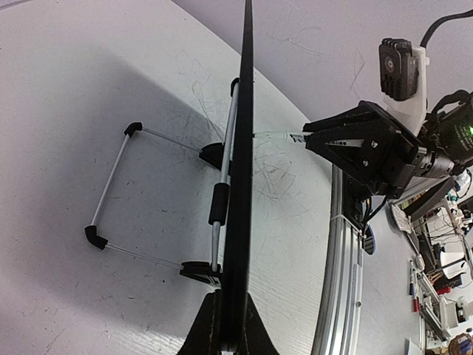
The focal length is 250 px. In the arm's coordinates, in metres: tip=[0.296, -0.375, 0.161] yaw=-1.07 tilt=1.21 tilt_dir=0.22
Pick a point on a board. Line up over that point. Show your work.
Board: at (243, 170)
Spot straight below the gripper: (132, 316)
Gap right in the picture ≈ -0.025 m (measured in the arm's xy plane; from this camera angle, the point appears right of the landing spot)
Gap up in the picture ≈ 0.029 m
Picture right, in the arm's axes = (cos(yaw), sin(yaw)) = (cos(-1.07), sin(-1.07)) = (0.480, -0.877)
Picture up, in the arm's axes = (-sin(yaw), cos(yaw)) = (0.877, 0.480)
Move = gap right × picture right + gap up × picture up = -0.025 × (0.480, -0.877) + 0.029 × (0.877, 0.480) = (0.013, 0.036) m
Goal = tip + move = (0.296, -0.375) + (0.013, 0.036) = (0.309, -0.339) m
Length of the move = √(0.013² + 0.036²) = 0.038 m
Lined up before moving (within 0.02 m)? 0.038 ≥ 0.02, so no
